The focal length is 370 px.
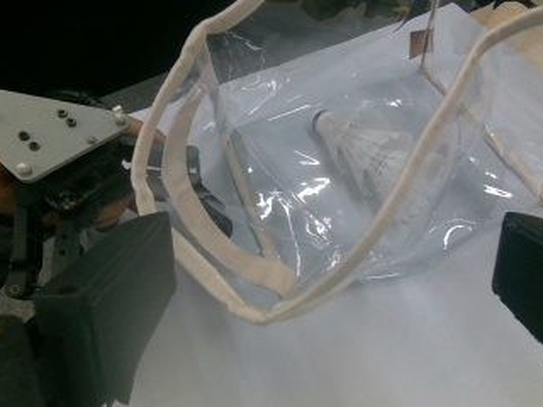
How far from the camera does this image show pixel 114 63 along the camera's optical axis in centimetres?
136.5

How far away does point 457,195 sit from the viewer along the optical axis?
317 millimetres

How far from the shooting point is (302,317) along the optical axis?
0.285m

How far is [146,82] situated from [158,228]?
61.29 inches

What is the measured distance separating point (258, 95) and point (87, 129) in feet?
0.809

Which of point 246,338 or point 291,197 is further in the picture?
point 291,197

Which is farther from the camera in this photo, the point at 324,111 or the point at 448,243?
the point at 324,111

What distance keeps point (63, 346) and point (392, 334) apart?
0.825ft

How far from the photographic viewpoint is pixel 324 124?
13.80 inches

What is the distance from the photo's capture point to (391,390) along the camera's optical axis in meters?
0.247

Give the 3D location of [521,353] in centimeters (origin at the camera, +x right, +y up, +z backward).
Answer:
(17.5, -10.6, -24.4)

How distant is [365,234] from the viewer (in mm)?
147

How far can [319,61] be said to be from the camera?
0.442m

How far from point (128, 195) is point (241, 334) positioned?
0.438 feet

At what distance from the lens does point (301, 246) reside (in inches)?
12.26

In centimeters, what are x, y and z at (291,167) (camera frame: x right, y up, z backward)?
(2.0, 3.6, -36.5)

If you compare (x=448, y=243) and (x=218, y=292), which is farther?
(x=448, y=243)

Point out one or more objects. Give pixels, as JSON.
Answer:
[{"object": "clear pouch", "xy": [414, 170]}]
